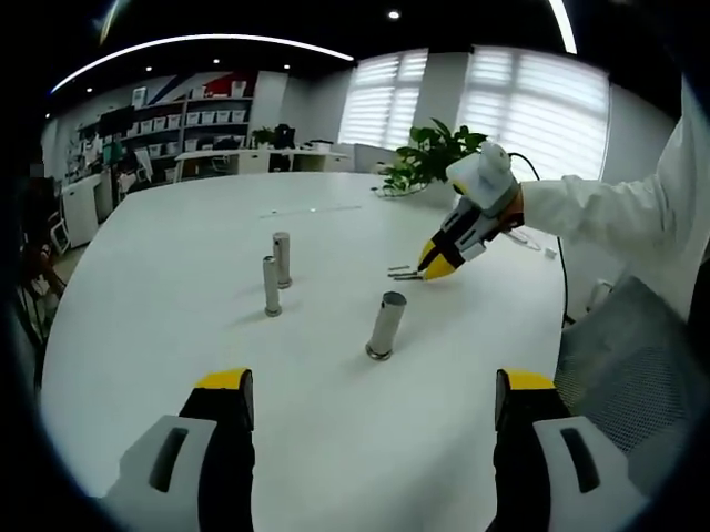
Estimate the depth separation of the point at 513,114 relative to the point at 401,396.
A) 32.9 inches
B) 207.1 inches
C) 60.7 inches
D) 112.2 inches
C

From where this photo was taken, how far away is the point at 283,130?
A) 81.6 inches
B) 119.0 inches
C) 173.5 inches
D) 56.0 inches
B

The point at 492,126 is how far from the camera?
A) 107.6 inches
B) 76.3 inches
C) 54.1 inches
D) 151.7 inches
B

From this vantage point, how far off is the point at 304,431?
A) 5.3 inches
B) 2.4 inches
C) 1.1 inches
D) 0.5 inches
A

